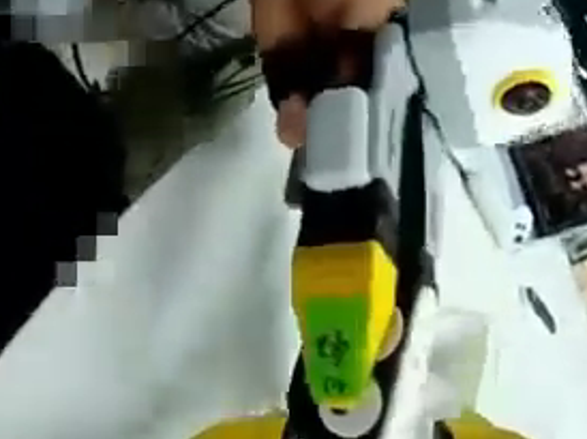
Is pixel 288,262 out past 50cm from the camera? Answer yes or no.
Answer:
no
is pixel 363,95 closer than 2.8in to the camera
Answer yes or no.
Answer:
no
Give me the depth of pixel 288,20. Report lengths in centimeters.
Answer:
Roughly 18.9cm.
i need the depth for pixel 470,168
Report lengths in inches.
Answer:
Close to 23.2in.
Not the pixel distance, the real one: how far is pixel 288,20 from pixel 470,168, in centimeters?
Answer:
My estimate is 47.2cm.
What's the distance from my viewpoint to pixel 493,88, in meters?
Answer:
Looks like 0.162m.
